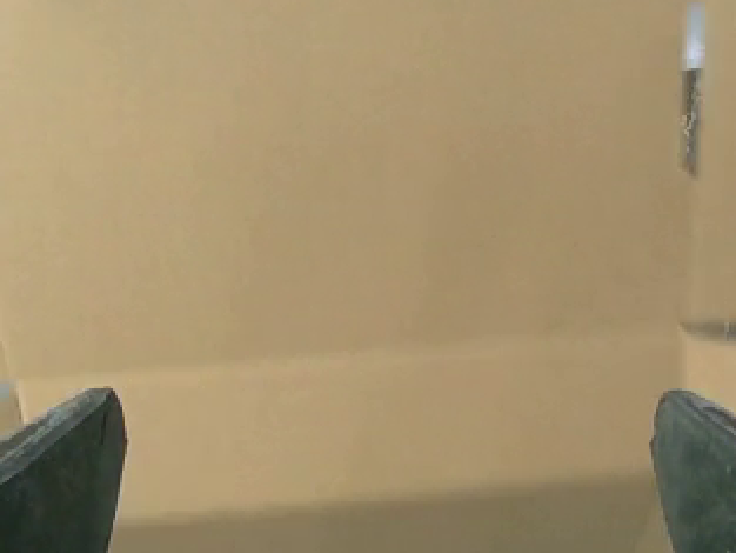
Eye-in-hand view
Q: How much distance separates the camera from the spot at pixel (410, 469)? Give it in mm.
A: 386mm.
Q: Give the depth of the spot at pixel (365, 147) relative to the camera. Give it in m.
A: Maybe 0.323m.
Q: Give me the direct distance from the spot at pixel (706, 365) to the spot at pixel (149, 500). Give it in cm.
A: Just about 23.3cm.
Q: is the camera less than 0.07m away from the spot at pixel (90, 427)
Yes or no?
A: No
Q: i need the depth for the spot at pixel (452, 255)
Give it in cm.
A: Somewhere near 34.1cm.
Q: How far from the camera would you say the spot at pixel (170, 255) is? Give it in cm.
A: Depth: 33.9cm.
